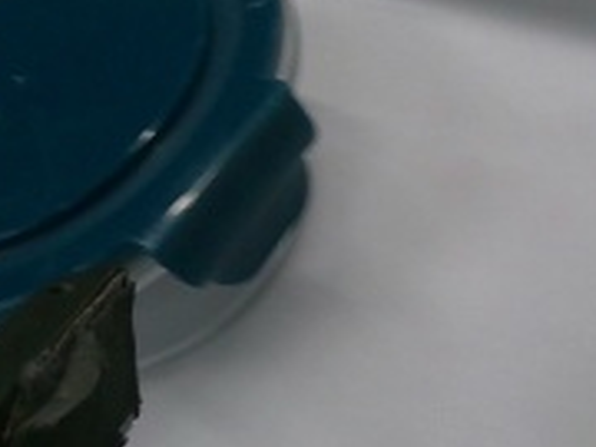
Compute the depth of point 213,117 in camera coordinates. Use millimeters.
Answer:
167
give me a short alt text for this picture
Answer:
a blurry close-up of a round container with a dark blue-green lid on a pale surface, with a rough dark object in the lower left corner.
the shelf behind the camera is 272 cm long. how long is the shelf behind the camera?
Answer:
272 cm
Let me know the depth of point 418,177. Use millimeters.
Answer:
223
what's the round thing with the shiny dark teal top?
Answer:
it looks like a round container with a dark teal clip-on lid.
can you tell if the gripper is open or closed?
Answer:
no, only one dark, worn-looking piece that may be a finger is in view, so it's not clear whether the gripper is open or closed.
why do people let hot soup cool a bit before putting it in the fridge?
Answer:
so it doesn't warm up the fridge and the other food in it.
